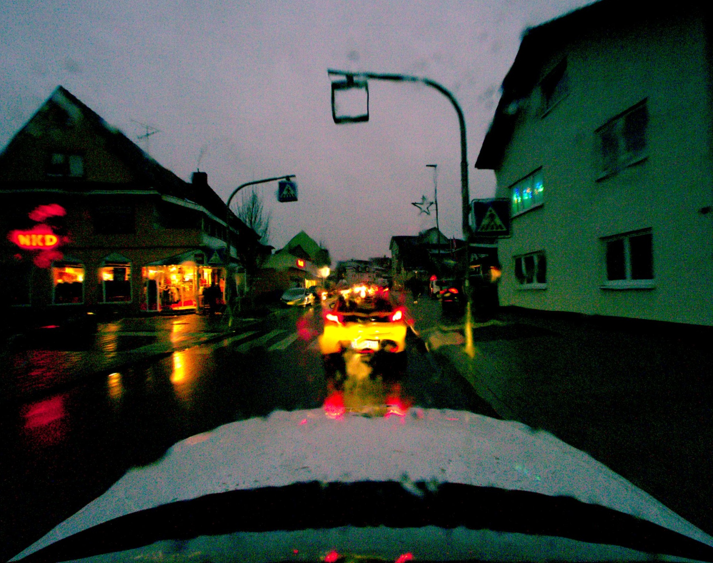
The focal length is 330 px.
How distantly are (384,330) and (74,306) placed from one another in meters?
20.4

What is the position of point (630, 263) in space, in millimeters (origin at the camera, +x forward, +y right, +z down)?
(7457, 6395, -400)

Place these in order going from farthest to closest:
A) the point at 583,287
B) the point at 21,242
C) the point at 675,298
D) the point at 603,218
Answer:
the point at 21,242 → the point at 583,287 → the point at 603,218 → the point at 675,298

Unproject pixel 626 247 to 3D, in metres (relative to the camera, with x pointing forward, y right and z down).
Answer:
(7.53, 6.36, -0.78)

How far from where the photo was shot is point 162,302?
18823 millimetres

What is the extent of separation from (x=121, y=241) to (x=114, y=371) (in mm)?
15652

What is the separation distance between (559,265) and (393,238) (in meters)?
69.9

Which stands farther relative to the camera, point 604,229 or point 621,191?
point 604,229

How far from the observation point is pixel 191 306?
70.2ft

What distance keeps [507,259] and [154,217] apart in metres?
19.5

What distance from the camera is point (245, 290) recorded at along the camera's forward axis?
2694 cm

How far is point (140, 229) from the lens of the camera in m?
19.2

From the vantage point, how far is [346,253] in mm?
6189

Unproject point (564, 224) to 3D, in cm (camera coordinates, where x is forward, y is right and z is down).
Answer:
(956, 620, -165)

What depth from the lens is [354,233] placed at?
6.06 meters

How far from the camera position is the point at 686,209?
6109 millimetres

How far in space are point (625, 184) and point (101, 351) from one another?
43.2ft

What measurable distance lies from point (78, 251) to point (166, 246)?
183 inches

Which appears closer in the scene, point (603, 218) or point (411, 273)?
point (603, 218)

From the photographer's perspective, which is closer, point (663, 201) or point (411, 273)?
point (663, 201)

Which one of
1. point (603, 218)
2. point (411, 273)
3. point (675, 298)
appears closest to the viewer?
point (675, 298)

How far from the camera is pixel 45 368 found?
6.74m

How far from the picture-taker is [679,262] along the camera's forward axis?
6.25 m
